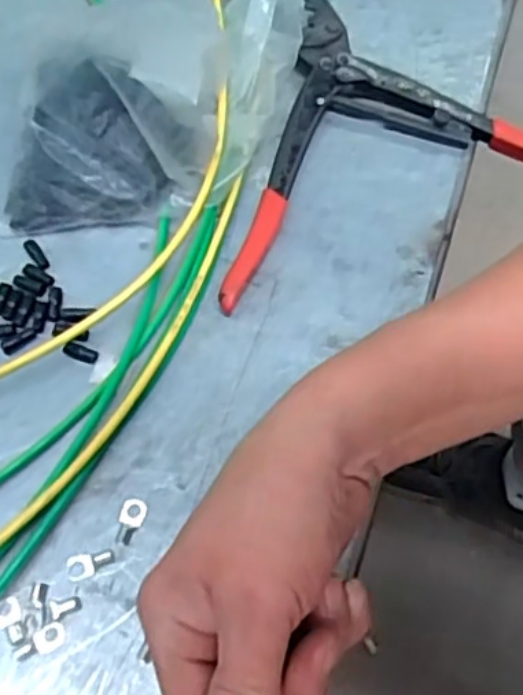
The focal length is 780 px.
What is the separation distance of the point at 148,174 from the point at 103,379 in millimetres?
132

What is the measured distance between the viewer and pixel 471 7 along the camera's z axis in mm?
606

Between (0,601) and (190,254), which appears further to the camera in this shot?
(190,254)

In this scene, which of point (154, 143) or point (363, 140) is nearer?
point (154, 143)

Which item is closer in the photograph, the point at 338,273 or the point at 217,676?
the point at 217,676

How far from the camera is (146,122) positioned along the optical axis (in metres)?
0.464

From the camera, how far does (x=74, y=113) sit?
1.570ft

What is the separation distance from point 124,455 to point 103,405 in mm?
33

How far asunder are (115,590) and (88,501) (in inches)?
2.01

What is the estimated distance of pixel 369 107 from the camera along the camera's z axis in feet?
1.816

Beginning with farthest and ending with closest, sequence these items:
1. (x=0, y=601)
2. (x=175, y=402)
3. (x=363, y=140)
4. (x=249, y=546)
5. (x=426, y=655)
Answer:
(x=426, y=655) > (x=363, y=140) > (x=175, y=402) > (x=0, y=601) > (x=249, y=546)

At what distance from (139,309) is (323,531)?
23.6 cm

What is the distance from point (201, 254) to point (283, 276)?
5.4 centimetres

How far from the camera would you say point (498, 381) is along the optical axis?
314 mm

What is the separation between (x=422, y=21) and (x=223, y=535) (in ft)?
1.539

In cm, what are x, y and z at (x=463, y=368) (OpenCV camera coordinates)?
(8.1, 0.8, 30.9)

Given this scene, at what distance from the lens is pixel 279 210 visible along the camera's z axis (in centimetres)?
51.1

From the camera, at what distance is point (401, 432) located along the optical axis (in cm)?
31.1

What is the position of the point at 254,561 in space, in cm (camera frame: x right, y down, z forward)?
(-0.2, 7.5, 27.6)

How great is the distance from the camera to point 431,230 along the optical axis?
1.692ft

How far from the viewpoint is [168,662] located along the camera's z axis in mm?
296

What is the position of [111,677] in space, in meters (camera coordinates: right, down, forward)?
(-0.075, 0.166, 0.401)

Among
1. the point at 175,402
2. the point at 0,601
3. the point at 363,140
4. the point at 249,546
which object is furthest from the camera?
the point at 363,140
